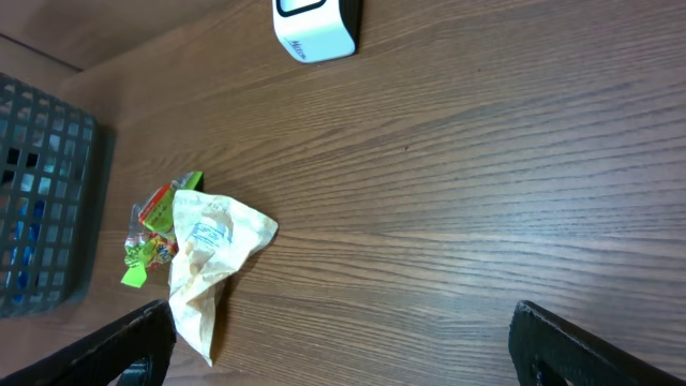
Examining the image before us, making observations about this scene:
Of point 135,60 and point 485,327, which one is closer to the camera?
point 485,327

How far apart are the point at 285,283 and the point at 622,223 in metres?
0.32

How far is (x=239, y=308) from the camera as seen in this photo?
1.386 ft

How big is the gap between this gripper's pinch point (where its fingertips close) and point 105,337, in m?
0.05

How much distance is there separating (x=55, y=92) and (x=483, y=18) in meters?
1.02

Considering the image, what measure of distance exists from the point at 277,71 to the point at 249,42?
91 mm

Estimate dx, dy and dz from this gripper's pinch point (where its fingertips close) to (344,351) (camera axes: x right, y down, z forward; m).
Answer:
(0.005, 0.123, 0.249)

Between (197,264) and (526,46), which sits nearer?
(526,46)

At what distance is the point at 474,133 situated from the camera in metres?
0.32

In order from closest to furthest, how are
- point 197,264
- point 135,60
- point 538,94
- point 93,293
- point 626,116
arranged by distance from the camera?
point 626,116, point 538,94, point 197,264, point 93,293, point 135,60

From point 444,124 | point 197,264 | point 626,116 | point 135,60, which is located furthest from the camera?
point 135,60

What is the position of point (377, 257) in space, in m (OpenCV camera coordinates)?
(0.037, 0.066, 0.346)

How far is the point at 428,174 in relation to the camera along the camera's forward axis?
1.109 feet

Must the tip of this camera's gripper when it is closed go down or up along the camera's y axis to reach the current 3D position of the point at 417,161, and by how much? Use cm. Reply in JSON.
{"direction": "up", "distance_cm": 6.5}

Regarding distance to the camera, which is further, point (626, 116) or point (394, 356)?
point (394, 356)

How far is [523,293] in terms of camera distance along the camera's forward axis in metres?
0.28

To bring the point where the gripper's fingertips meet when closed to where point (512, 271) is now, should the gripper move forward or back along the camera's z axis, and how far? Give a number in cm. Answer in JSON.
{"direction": "forward", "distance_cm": 18.9}

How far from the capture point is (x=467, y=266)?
0.30m

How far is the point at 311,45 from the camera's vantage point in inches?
16.09

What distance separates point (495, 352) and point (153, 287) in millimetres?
464

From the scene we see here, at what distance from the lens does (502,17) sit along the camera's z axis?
33.4 centimetres

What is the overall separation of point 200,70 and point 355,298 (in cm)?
45.2

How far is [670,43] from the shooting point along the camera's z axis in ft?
0.87

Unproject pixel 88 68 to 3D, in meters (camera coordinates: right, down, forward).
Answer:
(-0.628, -0.308, 0.859)

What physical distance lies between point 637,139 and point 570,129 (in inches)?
1.73

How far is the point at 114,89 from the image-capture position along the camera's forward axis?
0.72 metres

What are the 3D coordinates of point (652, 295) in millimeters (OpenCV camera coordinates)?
(216, 72, 239)
